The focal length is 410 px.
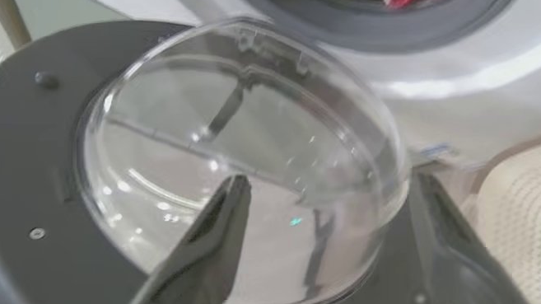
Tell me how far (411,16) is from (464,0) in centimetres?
8.6

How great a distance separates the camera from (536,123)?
0.510m

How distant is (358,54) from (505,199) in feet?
1.046

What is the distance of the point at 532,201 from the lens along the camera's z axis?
0.568 metres

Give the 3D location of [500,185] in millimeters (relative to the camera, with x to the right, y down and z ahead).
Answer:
(345, 51, 564)

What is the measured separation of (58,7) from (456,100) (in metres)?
0.586

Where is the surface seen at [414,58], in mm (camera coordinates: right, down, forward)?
(184, -119, 495)

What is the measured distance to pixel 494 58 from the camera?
1.443 feet

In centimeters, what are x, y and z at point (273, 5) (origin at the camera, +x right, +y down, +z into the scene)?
(0.5, -18.8, 52.4)

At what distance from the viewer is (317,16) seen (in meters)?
0.555

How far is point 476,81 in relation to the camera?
481 mm

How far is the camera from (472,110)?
1.768 feet

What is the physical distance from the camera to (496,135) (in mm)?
572

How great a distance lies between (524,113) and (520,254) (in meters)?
0.227

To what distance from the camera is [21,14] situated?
685mm

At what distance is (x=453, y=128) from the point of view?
0.598m
